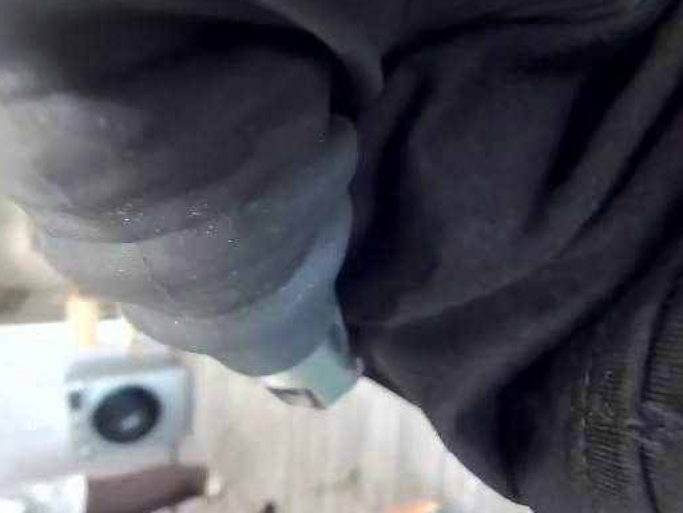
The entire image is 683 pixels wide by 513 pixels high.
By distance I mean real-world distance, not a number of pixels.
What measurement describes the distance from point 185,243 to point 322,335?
0.036 metres

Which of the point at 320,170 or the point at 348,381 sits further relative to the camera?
the point at 348,381

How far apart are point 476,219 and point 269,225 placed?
3.9 cm

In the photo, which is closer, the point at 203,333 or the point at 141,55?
the point at 141,55

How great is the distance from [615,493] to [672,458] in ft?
0.037

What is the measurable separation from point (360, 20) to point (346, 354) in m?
0.069

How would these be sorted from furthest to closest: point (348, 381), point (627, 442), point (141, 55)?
point (348, 381) > point (627, 442) > point (141, 55)

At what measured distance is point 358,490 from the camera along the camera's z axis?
100.8cm

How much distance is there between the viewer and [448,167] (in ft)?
0.245

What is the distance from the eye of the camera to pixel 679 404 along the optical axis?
0.210ft

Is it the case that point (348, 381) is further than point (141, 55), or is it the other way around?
point (348, 381)

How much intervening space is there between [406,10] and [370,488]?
1102mm

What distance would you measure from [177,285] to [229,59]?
1.34 inches

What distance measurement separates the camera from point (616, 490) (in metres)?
0.067

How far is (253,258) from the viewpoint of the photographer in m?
0.064

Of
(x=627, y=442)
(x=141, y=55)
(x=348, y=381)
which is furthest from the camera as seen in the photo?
(x=348, y=381)

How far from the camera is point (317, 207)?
0.068m

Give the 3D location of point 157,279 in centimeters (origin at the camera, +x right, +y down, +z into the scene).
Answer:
(-2.9, 0.4, 6.3)

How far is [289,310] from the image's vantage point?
7.5 cm

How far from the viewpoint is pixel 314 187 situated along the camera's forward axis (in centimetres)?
6.4

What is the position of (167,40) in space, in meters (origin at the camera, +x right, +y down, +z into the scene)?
(-0.019, -0.024, 0.046)

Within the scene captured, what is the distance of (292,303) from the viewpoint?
0.075 meters

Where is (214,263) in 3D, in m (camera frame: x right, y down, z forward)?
(-0.020, 0.001, 0.062)
